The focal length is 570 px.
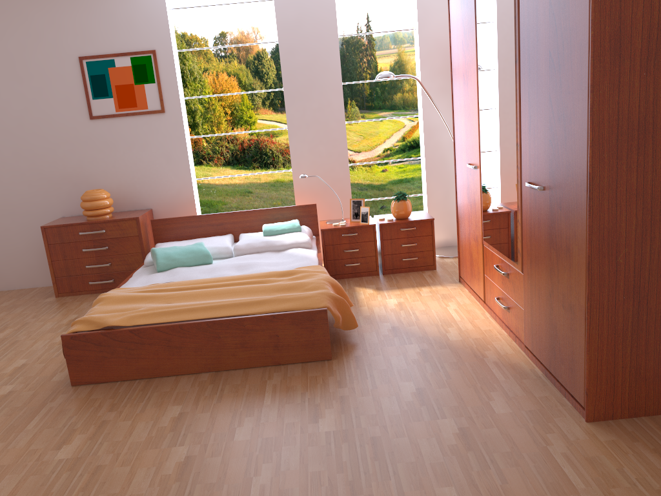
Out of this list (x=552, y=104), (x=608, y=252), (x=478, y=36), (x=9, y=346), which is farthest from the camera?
(x=9, y=346)

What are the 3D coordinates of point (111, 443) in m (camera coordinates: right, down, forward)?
(-0.96, 0.86, 2.51)

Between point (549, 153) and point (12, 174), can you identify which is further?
point (12, 174)

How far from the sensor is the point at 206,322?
3061mm

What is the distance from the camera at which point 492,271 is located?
3.45 meters

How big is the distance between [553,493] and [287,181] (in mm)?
5675

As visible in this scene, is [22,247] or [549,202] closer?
[549,202]

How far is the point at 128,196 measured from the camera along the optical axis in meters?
5.10

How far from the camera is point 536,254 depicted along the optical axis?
8.87 ft

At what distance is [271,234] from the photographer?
15.1ft

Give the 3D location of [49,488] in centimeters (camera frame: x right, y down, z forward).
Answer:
(-109, 94, 223)

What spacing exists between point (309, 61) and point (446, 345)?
2853 mm

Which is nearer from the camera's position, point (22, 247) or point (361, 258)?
point (361, 258)

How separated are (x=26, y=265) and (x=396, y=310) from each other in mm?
3507

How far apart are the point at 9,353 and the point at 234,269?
153 cm

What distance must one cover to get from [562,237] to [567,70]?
0.67m

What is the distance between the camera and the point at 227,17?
6.73 metres

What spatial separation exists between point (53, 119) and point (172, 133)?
39.8 inches

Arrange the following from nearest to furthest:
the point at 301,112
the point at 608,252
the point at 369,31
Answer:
the point at 608,252 < the point at 301,112 < the point at 369,31

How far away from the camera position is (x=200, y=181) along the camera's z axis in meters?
7.08

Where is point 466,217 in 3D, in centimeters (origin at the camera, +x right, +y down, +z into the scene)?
(93, -21, 391)

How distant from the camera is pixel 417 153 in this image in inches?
274

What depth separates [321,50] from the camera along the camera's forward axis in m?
4.88
